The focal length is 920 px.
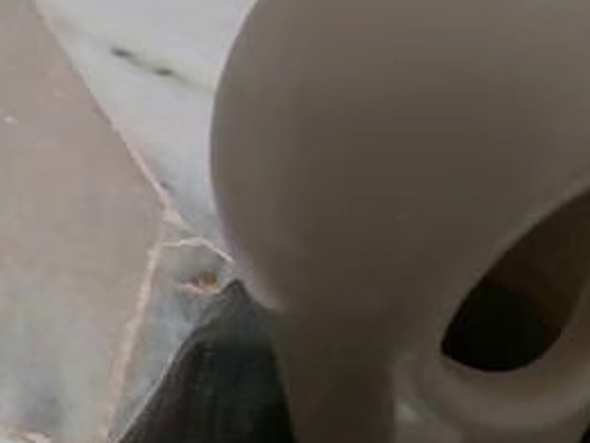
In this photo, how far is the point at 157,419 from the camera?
6.8cm

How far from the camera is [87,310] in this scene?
0.65 meters

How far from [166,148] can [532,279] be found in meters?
0.61

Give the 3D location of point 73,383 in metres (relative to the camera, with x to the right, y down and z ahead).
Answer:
(-0.154, 0.112, 0.645)

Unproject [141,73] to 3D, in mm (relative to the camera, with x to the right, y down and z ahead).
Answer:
(-110, -107, 669)

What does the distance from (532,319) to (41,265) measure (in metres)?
0.62

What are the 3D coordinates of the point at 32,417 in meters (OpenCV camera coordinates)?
(-0.182, 0.136, 0.645)

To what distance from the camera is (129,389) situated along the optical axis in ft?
2.10

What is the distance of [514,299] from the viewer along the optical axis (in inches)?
2.54

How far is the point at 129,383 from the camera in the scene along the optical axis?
25.26 inches

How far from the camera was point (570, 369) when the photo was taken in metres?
0.06

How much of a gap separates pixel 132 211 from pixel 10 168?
9.4 cm

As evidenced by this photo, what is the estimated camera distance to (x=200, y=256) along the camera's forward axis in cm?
64.9

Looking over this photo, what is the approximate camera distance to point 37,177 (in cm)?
66.4

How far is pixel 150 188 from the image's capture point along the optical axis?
65.8 cm
